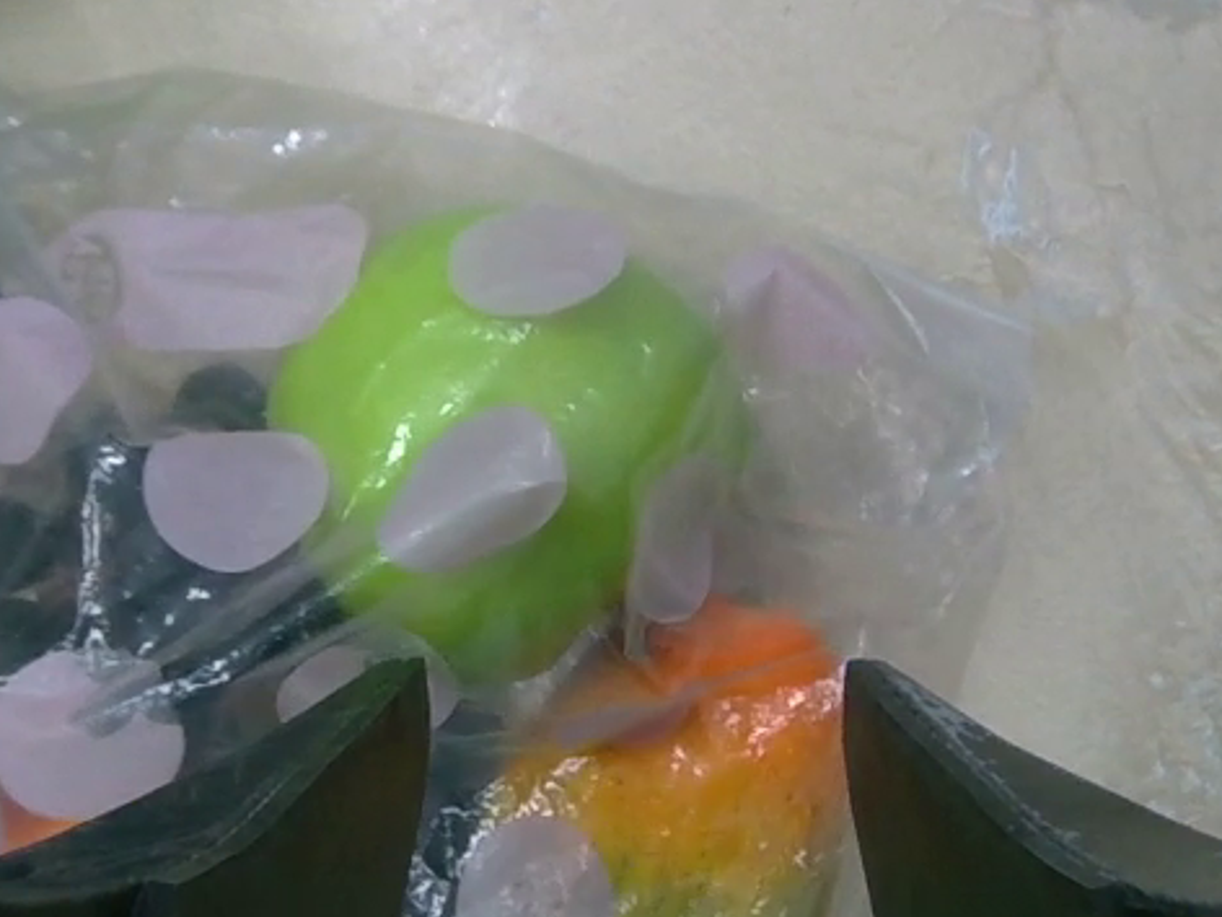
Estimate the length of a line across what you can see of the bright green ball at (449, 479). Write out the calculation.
Physical size ≈ 6.5 cm
Opposite edges: (345, 599), (636, 265)
Apparent size = √((636 − 345)² + (599 − 265)²) = 443 px
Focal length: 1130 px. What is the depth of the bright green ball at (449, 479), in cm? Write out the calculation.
Depth = focal length × physical size ÷ apparent size = 1130 × 6.5 ÷ 443 = 16.6 cm
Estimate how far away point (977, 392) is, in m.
0.23
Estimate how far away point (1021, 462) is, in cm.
22.9
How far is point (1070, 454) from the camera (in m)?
0.23
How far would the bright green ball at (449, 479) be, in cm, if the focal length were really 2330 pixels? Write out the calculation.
Depth = focal length × physical size ÷ apparent size = 2330 × 6.5 ÷ 443 = 34.2 cm
